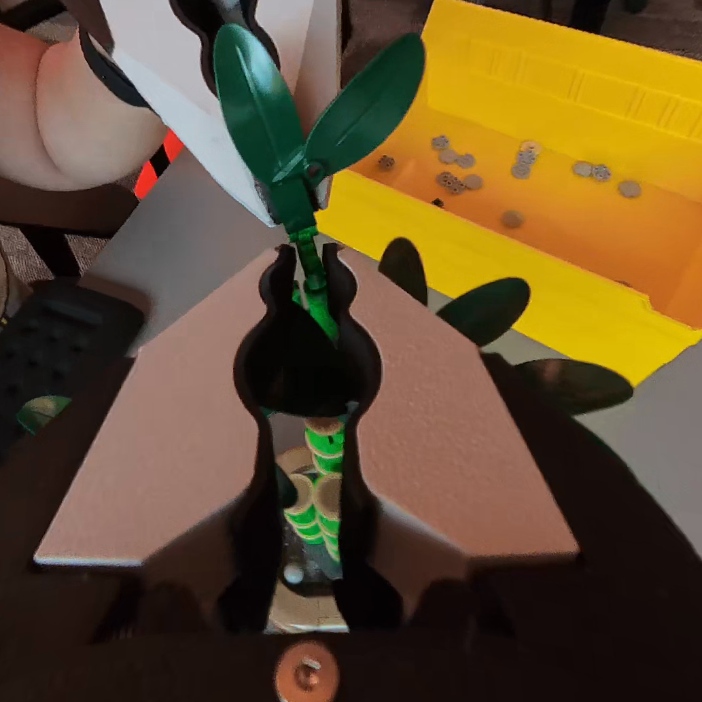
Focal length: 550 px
the point at (465, 466) distance to camera = 7.8 cm
camera-to-point at (187, 138) distance = 13.4 cm
depth to the point at (249, 480) = 7.4 cm
the point at (91, 291) range from camera = 41.5 cm
the point at (566, 189) camera depth = 45.9 cm
